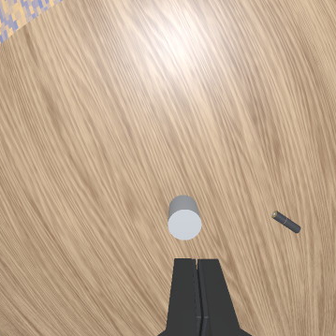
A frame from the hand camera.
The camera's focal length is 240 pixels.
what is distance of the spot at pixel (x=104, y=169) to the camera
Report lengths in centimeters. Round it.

26 cm

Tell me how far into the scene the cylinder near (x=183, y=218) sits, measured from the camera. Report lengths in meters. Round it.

0.22 m

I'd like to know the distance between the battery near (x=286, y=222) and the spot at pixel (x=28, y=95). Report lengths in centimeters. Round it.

34 cm

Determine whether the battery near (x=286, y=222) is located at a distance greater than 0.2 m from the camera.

yes

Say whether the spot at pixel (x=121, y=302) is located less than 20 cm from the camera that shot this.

no

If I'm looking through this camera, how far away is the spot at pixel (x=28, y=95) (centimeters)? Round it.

25 cm

